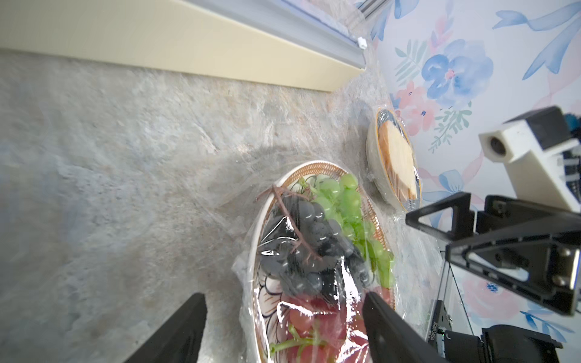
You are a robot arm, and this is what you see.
1. depth of the bread dish @ (377, 163)
(A) 15.9 centimeters
(B) 3.7 centimeters
(C) 7.7 centimeters
(D) 33.0 centimeters
D
2. Looking at the image, does the bread dish @ (377, 163) sit to the right of the end effector?
(A) No
(B) Yes
B
